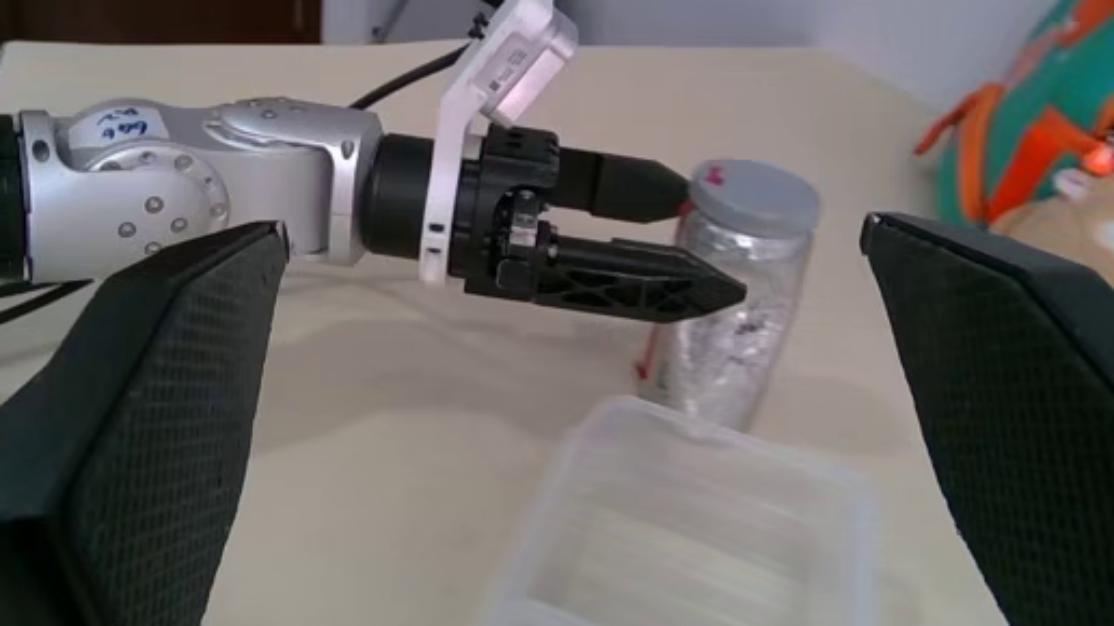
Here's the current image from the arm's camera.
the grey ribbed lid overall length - 0.051 m.
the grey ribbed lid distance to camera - 0.325 m.
